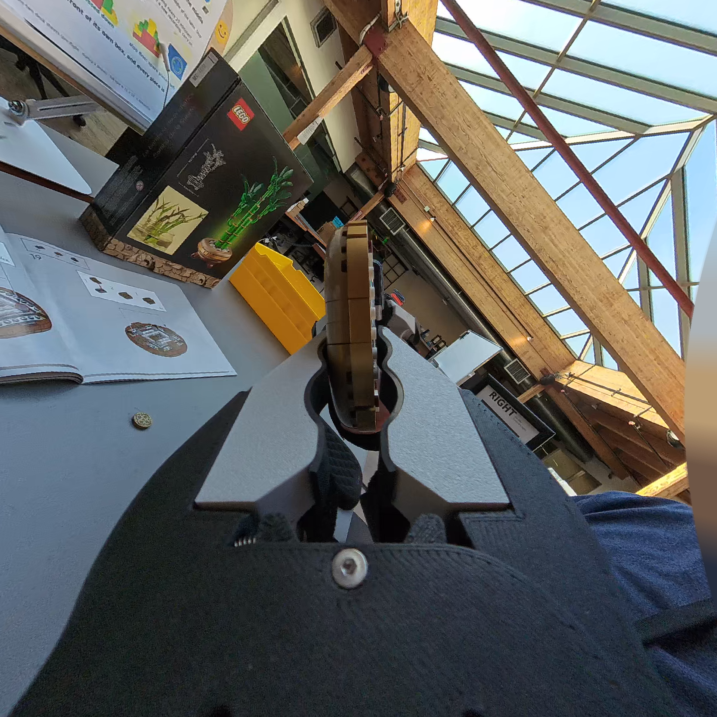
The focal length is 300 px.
is pixel (333, 385) more distant from the lens than the bin near (279, 295) no
is the open booklet near (116, 334) more distant from the lens than the table near (58, 485) yes
is pixel (208, 500) more distant from the lens than the box near (194, 186) no
is pixel (610, 321) more distant from the lens than pixel (115, 132) yes
is pixel (374, 645) more distant from the lens than pixel (620, 302) no
In three-dimensional space, how far apart are the open booklet near (116, 334) and the table near (58, 485) (cm)? No need to be exact. Reply in plain English. The distance from the open booklet near (116, 334) to the table near (58, 485) is 17cm.
depth of pixel (573, 16)
I need it in cm. No need to be exact. Reply in plain English. From the viewpoint of this photo, pixel (573, 16) is 390cm away.
What's the straight distance from the bin near (279, 295) over to pixel (115, 132) (cm)? No need to be exact. Reply in plain English. As the crow flies, the bin near (279, 295) to pixel (115, 132) is 319cm.
